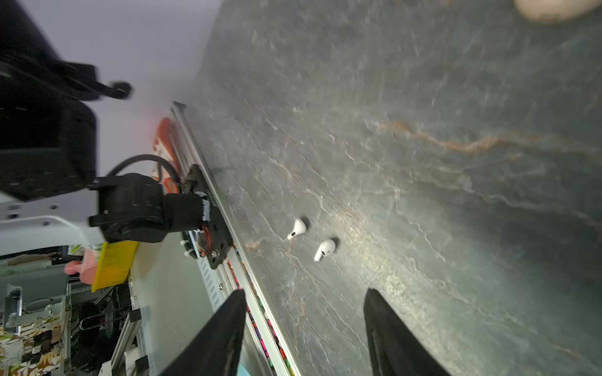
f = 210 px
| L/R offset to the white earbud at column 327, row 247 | right 2 cm |
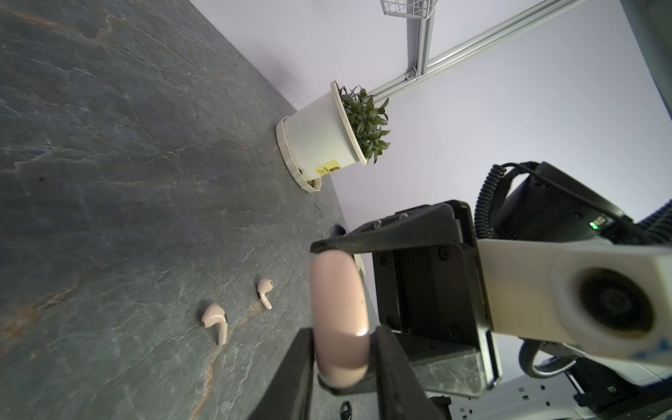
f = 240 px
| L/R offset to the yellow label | left 2 cm |
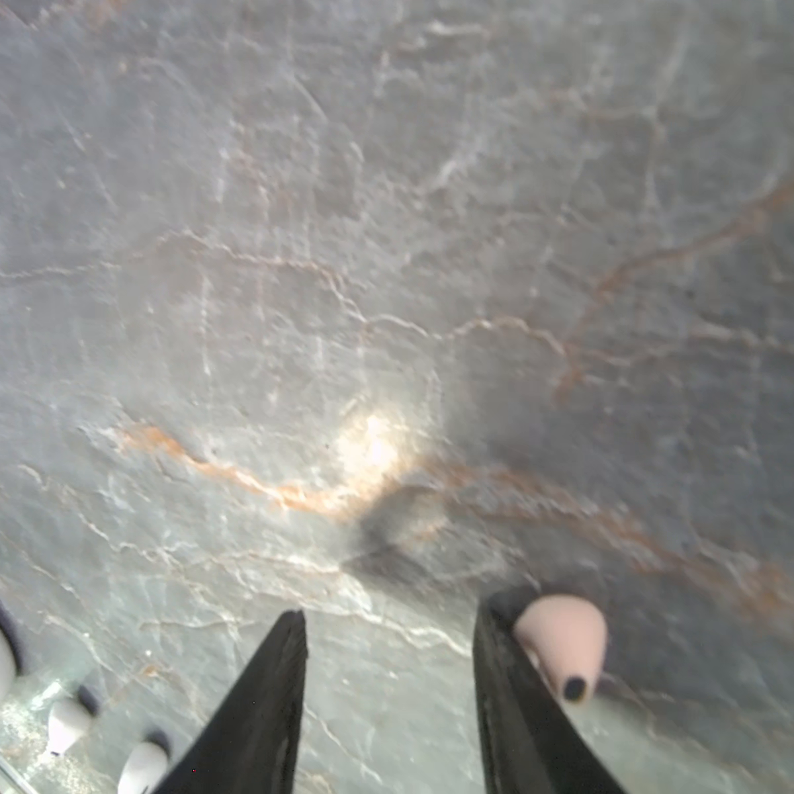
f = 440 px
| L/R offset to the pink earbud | right 3 cm |
